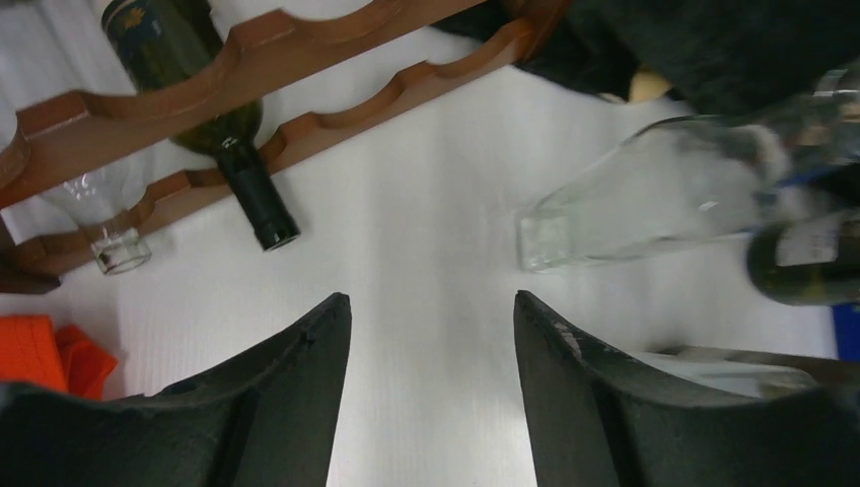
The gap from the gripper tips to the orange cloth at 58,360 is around 0.25 metres.
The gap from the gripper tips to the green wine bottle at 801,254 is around 0.34 metres.
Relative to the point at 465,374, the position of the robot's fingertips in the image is higher.
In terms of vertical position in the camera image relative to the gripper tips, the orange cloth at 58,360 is further down.
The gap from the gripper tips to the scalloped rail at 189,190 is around 0.23 metres.
